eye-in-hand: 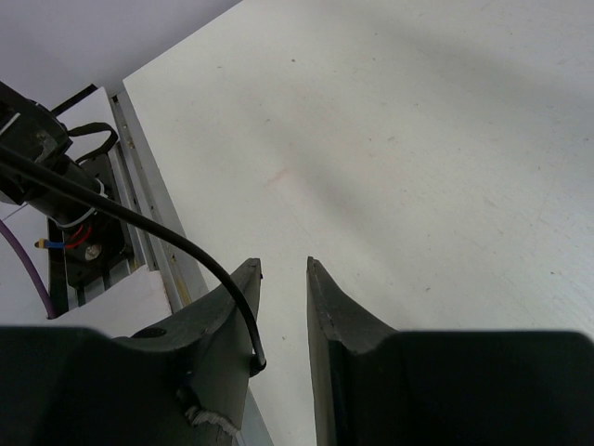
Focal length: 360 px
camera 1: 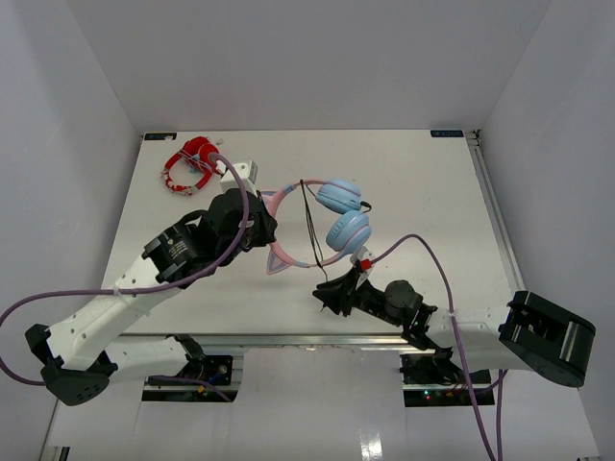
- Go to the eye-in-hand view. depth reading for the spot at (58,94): 60 cm.
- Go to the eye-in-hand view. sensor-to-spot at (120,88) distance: 62 cm.
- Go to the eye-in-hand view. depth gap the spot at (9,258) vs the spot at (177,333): 36 cm.
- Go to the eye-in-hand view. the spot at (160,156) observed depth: 43 cm.
